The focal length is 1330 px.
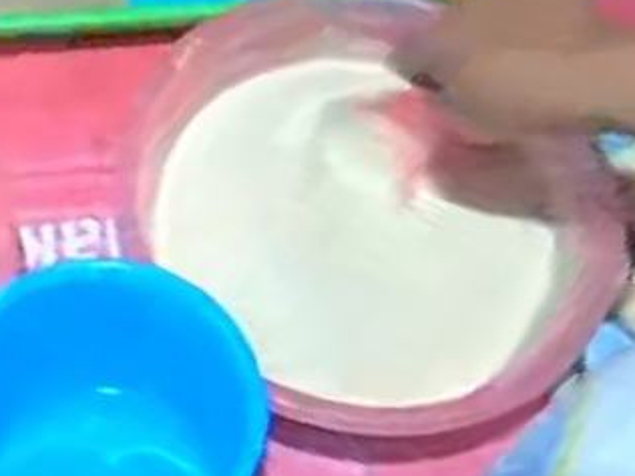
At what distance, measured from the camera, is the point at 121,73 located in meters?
0.755

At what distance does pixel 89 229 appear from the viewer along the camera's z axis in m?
0.724

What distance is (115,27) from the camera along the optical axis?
2.442 ft

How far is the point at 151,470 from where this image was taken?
55.1 cm

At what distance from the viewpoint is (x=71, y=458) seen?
545mm

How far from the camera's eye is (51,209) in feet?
2.386

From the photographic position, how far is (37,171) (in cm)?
74.3
